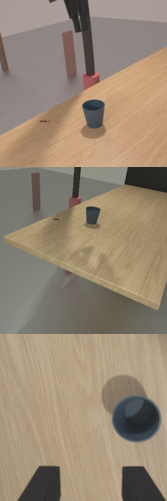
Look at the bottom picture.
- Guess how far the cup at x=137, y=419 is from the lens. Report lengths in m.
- 0.438 metres
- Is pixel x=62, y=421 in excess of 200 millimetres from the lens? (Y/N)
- Y
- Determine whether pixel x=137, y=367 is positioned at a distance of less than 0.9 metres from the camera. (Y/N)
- Y
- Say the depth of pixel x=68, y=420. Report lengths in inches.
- 19.1 inches
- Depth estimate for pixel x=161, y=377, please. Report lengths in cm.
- 41.3 centimetres
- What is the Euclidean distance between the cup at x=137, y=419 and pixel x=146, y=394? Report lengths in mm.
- 52 millimetres
